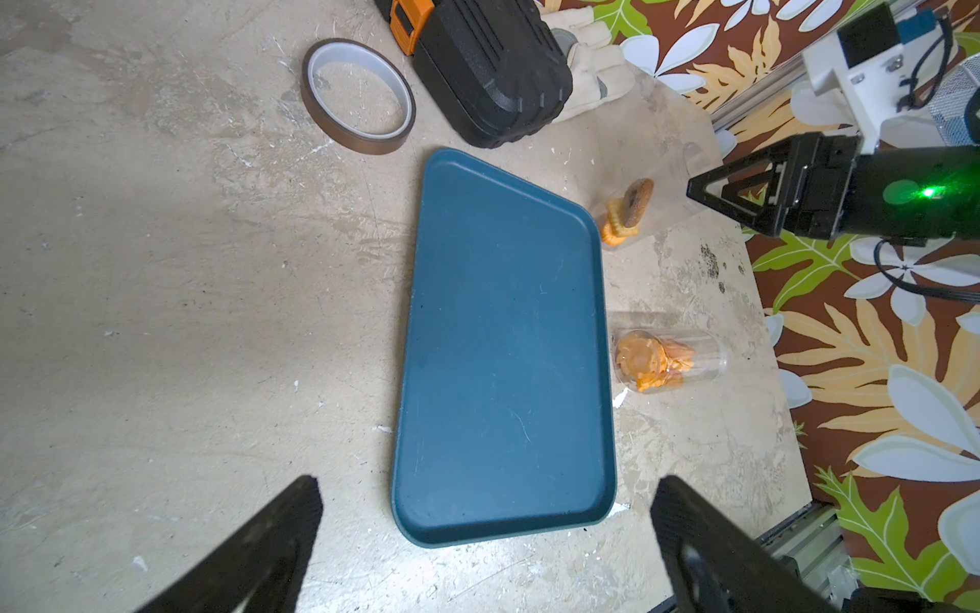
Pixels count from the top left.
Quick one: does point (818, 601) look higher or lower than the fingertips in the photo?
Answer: lower
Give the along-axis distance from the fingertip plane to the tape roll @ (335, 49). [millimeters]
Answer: approx. 283 millimeters
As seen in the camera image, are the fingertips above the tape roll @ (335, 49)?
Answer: no
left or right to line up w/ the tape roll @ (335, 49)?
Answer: left
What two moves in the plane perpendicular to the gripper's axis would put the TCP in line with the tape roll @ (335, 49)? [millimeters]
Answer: 127 millimeters left; 136 millimeters up
